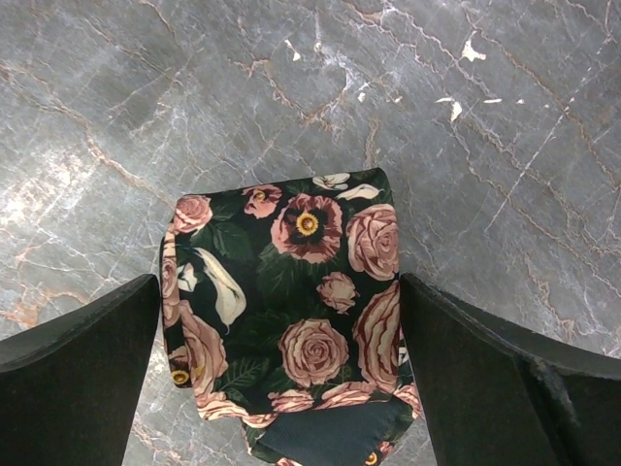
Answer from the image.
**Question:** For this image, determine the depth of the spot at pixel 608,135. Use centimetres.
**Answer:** 19.9 centimetres.

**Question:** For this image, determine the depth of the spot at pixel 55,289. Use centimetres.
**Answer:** 16.2 centimetres.

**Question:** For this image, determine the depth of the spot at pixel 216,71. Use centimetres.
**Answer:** 16.4 centimetres.

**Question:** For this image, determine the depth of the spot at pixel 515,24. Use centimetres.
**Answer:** 18.5 centimetres.

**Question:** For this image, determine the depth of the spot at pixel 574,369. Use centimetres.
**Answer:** 6.9 centimetres.

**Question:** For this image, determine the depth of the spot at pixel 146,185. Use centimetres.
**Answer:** 16.4 centimetres.

